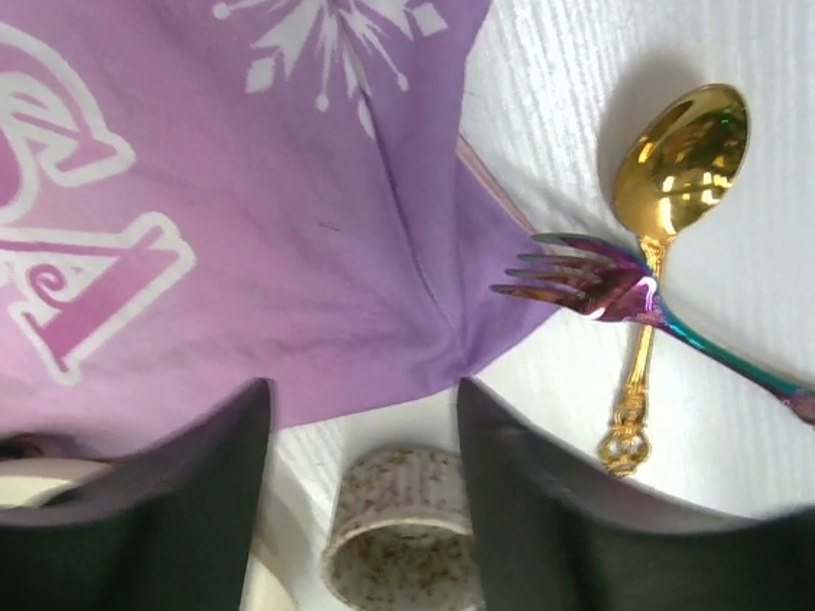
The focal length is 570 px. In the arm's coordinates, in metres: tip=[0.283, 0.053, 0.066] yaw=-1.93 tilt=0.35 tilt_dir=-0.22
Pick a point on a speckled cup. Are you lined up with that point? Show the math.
Speckled cup: at (398, 556)
Where the gripper would land: (371, 297)
Error right in the picture ≈ 0.013 m
Error up in the picture ≈ -0.134 m
Picture right, in the arm's axes = (cos(yaw), sin(yaw)) = (cos(-1.93), sin(-1.93)) = (-0.352, -0.936)
Picture up, in the arm's axes = (-sin(yaw), cos(yaw)) = (0.936, -0.352)
Move = error right × picture right + error up × picture up = 0.013 × (-0.352, -0.936) + (-0.134) × (0.936, -0.352) = (-0.130, 0.035) m
Goal = tip + move = (0.283, 0.053) + (-0.130, 0.035) = (0.153, 0.088) m
Distance to move = √((-0.130)² + 0.035²) = 0.135 m
Lined up (within 0.02 m)? 0.135 ≥ 0.02, so no
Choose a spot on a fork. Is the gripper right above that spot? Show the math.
Fork: at (603, 282)
Where the gripper would land: (371, 297)
Error right in the picture ≈ 0.077 m
Error up in the picture ≈ 0.006 m
Picture right, in the arm's axes = (cos(yaw), sin(yaw)) = (cos(-1.93), sin(-1.93)) = (-0.352, -0.936)
Picture up, in the arm's axes = (-sin(yaw), cos(yaw)) = (0.936, -0.352)
Move = error right × picture right + error up × picture up = 0.077 × (-0.352, -0.936) + 0.006 × (0.936, -0.352) = (-0.021, -0.074) m
Goal = tip + move = (0.283, 0.053) + (-0.021, -0.074) = (0.262, -0.021) m
Distance to move = √((-0.021)² + (-0.074)²) = 0.077 m
Lined up (within 0.02 m)? 0.077 ≥ 0.02, so no
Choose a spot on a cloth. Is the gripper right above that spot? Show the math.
Cloth: at (192, 184)
Where the gripper would land: (371, 297)
Error right in the picture ≈ -0.055 m
Error up in the picture ≈ 0.038 m
Picture right, in the arm's axes = (cos(yaw), sin(yaw)) = (cos(-1.93), sin(-1.93)) = (-0.352, -0.936)
Picture up, in the arm's axes = (-sin(yaw), cos(yaw)) = (0.936, -0.352)
Move = error right × picture right + error up × picture up = -0.055 × (-0.352, -0.936) + 0.038 × (0.936, -0.352) = (0.055, 0.038) m
Goal = tip + move = (0.283, 0.053) + (0.055, 0.038) = (0.338, 0.091) m
Distance to move = √(0.055² + 0.038²) = 0.067 m
Lined up (within 0.02 m)? 0.067 ≥ 0.02, so no
